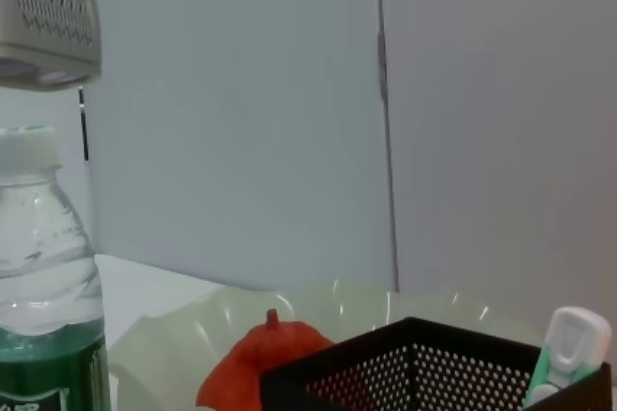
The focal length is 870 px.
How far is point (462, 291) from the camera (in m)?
0.590
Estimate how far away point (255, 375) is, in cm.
41.1
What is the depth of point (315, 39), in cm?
66.4
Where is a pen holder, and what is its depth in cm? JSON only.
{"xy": [417, 392], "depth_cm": 29.9}
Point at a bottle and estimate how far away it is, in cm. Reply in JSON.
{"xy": [34, 280], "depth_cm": 37.4}
